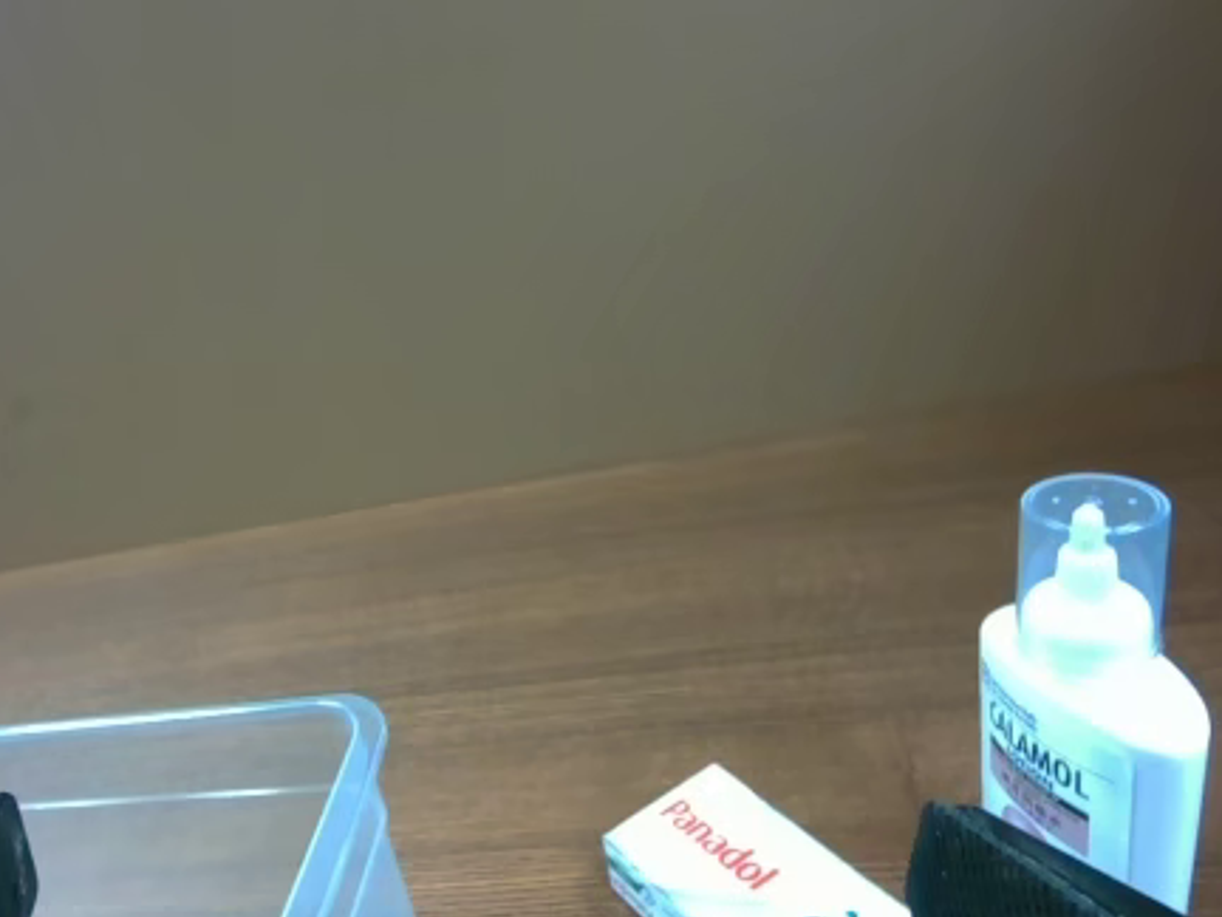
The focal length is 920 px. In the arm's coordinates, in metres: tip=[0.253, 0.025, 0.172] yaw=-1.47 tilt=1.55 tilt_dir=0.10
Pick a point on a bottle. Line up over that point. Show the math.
Bottle: at (1098, 731)
Spot straight below the gripper: below the picture
Offset right in the picture ~ 0.122 m
Offset up in the picture ~ 0.098 m
Picture right, in the arm's axes = (cos(yaw), sin(yaw)) = (cos(-1.47), sin(-1.47)) = (0.101, -0.995)
Picture up, in the arm's axes = (-sin(yaw), cos(yaw)) = (0.995, 0.101)
Move = offset right * picture right + offset up * picture up = 0.122 * (0.101, -0.995) + 0.098 * (0.995, 0.101) = (0.110, -0.111) m
Target = tip + move = (0.253, 0.025) + (0.110, -0.111) = (0.363, -0.086) m
Distance to move = sqrt(0.110**2 + (-0.111)**2) = 0.156 m
Lined up to begin with (within 0.02 m)? 0.156 >= 0.02, so no
